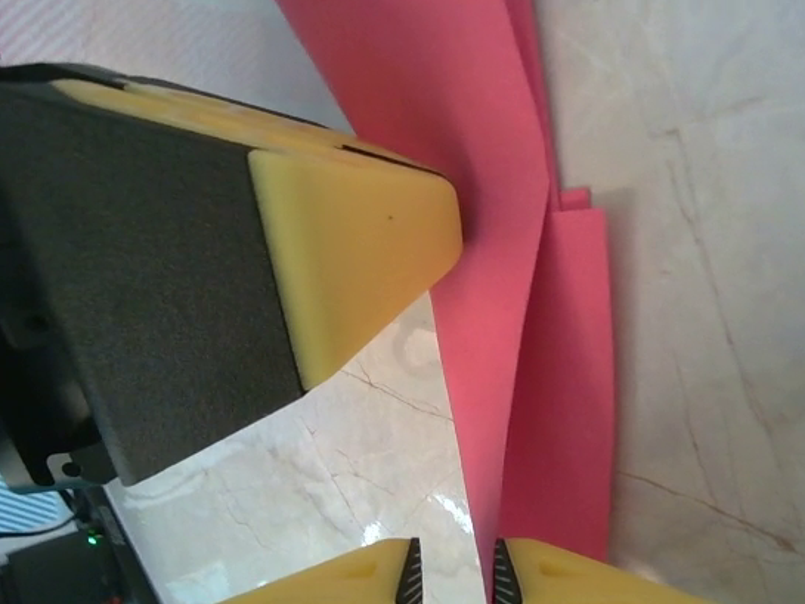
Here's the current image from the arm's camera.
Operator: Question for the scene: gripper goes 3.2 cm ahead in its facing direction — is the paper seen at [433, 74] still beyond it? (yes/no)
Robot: yes
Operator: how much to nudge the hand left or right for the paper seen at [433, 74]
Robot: I'd say 0.4 cm to the left.
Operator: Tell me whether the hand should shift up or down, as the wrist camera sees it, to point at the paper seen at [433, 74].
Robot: Go up to aim at the paper seen at [433, 74].
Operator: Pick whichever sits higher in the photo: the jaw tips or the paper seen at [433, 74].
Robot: In the photo, the paper seen at [433, 74] appears higher than the jaw tips.
